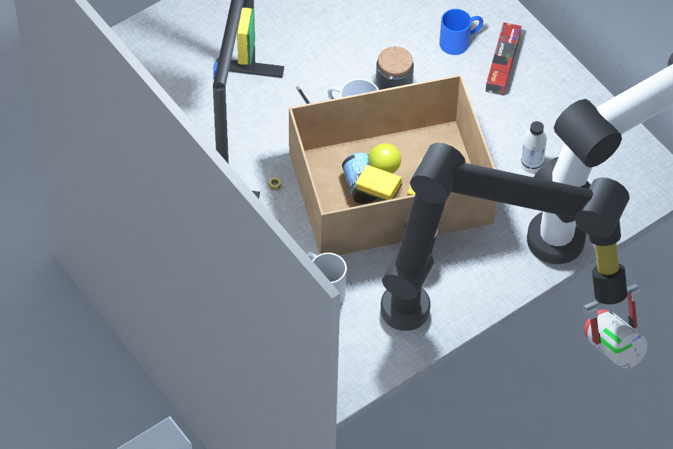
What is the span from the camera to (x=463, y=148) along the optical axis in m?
5.210

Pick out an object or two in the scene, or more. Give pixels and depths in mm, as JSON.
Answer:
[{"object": "sponge", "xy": [378, 183], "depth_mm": 5022}]

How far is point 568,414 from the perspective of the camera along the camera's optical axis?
5.735 m

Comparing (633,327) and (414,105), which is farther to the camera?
(414,105)

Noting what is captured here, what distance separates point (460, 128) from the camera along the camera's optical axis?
205.20 inches

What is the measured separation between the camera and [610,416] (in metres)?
5.733

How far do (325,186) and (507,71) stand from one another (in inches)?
20.75

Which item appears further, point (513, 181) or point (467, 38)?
point (467, 38)

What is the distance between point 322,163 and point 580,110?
0.697 metres

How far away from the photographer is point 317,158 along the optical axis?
518.7 centimetres

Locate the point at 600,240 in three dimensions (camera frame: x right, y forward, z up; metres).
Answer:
(0.525, 4.516, -0.033)

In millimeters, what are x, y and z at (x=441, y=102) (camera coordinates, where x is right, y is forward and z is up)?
(239, 5179, 279)

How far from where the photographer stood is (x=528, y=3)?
21.311 feet

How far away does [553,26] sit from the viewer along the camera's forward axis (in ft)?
21.157

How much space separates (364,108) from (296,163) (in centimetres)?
19.6

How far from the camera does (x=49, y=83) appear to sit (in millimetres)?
5217

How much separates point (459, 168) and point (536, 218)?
0.628 metres

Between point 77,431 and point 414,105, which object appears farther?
point 77,431
